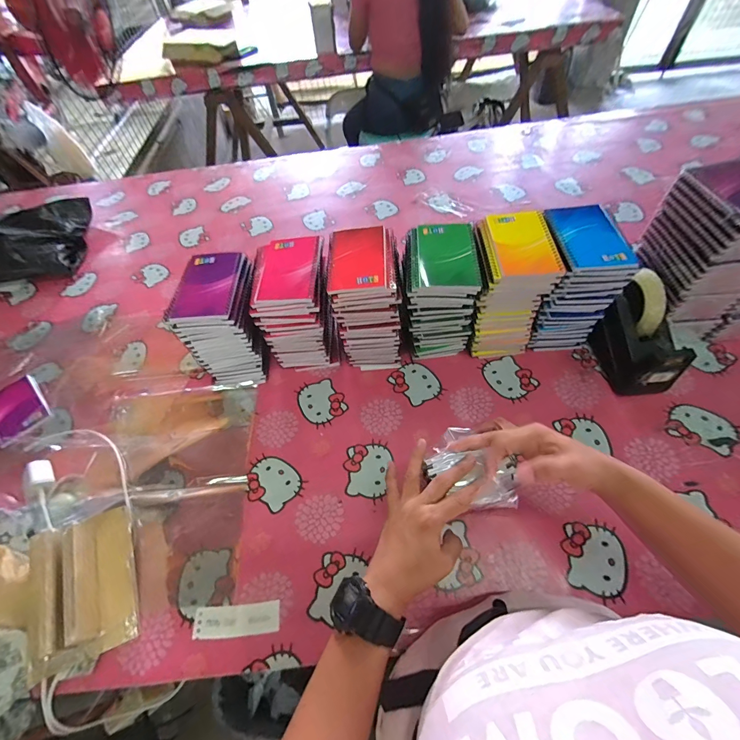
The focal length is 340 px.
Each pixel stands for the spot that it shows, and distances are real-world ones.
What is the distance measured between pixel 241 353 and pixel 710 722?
560 mm

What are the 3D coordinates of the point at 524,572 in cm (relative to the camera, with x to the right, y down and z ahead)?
(19.2, 25.3, 42.5)

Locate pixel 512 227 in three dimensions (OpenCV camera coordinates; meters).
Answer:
(0.207, -0.206, 0.495)

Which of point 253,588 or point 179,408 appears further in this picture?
point 179,408

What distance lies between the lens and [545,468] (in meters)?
0.307

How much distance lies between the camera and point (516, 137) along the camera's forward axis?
1.016 metres

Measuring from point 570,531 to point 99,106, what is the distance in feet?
7.477

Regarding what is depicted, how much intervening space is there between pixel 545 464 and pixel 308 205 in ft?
2.785

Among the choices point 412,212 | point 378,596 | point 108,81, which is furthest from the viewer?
point 108,81

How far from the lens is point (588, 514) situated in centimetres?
45.2

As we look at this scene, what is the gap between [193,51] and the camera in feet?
5.178

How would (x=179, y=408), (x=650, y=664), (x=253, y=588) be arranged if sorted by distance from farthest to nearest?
(x=179, y=408) > (x=253, y=588) > (x=650, y=664)

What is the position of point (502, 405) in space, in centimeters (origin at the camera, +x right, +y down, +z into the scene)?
(21.3, 5.8, 54.8)

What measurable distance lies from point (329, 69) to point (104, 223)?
1262 mm

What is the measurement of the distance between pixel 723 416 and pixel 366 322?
1.794 ft

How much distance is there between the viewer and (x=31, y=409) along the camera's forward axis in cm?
61.2

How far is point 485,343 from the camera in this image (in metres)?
0.574

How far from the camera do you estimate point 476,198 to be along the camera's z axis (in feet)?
2.803

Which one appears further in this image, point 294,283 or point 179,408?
point 179,408

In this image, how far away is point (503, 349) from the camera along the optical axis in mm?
583

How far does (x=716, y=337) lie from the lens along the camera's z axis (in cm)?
55.7

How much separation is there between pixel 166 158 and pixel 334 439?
237.7cm

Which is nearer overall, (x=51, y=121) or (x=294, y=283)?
(x=294, y=283)
